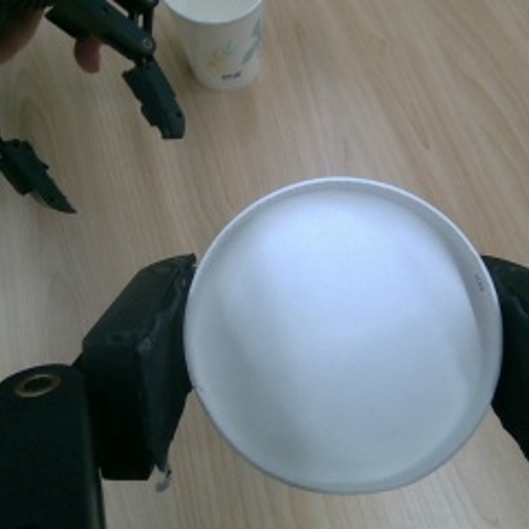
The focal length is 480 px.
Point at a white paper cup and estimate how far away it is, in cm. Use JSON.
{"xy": [217, 23], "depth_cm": 29.4}
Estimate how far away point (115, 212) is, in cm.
34.1
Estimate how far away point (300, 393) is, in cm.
8.2
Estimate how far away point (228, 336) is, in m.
0.083
